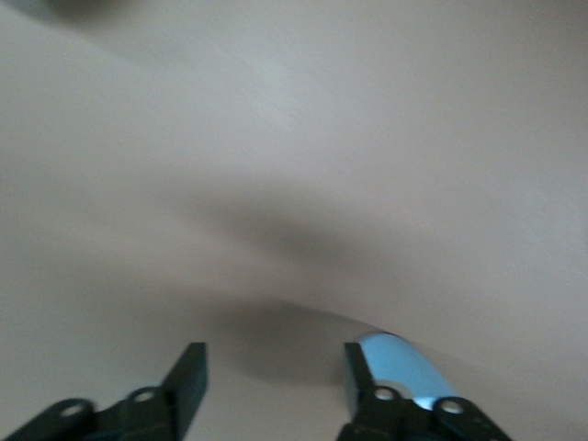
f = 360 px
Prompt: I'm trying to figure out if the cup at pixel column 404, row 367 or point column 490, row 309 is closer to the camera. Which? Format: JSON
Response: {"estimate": "cup at pixel column 404, row 367"}

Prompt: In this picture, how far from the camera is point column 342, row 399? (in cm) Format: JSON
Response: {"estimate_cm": 33.2}

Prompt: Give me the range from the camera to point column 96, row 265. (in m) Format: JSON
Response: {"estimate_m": 0.296}

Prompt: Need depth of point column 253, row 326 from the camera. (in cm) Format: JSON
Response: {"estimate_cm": 31.3}

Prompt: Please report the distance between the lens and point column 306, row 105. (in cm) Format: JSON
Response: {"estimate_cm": 27.5}

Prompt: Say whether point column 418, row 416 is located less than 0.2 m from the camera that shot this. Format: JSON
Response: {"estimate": true}

